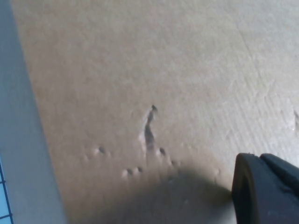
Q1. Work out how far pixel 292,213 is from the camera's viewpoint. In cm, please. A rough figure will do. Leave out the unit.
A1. 7

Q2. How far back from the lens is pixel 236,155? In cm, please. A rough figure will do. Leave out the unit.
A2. 12

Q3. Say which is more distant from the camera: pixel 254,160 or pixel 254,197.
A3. pixel 254,160

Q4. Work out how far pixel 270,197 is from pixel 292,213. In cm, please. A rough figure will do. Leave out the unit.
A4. 1

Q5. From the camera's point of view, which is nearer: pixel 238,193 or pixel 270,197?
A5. pixel 270,197

